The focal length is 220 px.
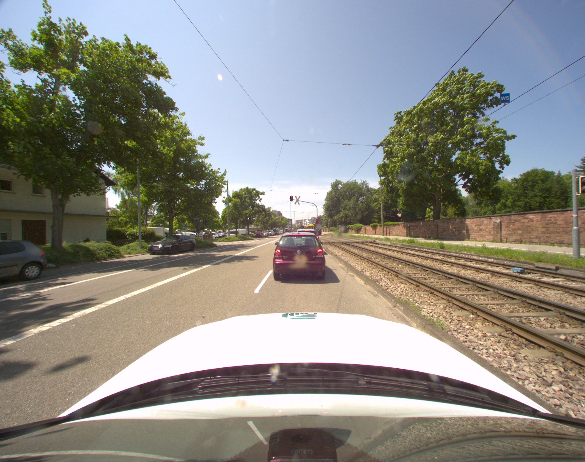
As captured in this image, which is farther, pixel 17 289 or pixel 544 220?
pixel 544 220

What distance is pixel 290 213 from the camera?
2626 inches

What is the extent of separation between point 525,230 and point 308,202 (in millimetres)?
21905

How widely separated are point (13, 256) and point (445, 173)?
2904 centimetres

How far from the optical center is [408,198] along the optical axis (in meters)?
25.9

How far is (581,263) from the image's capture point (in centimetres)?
703

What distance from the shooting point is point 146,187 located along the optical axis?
20104mm

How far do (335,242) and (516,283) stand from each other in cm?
1952

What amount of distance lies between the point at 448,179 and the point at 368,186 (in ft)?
156

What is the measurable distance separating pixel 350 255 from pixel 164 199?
19868mm

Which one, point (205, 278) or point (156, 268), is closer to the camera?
point (205, 278)

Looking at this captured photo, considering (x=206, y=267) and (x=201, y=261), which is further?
(x=201, y=261)

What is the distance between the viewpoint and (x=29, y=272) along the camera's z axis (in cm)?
793

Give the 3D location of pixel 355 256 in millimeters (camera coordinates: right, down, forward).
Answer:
(3340, 1504, 12457)

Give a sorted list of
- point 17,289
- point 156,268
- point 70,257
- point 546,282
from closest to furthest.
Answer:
point 546,282, point 17,289, point 156,268, point 70,257

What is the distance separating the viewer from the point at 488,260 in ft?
29.8

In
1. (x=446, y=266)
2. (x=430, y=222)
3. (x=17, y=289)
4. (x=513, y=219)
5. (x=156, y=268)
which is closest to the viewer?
(x=17, y=289)

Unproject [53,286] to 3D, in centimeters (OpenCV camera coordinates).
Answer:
(-757, 175, 681)

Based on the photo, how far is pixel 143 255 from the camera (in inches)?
631

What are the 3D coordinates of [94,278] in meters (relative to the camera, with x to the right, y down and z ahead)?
(-7.18, 1.71, 7.80)

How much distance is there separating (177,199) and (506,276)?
23.4 m

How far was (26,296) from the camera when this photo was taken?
18.8 feet

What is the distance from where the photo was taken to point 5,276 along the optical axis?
23.9ft
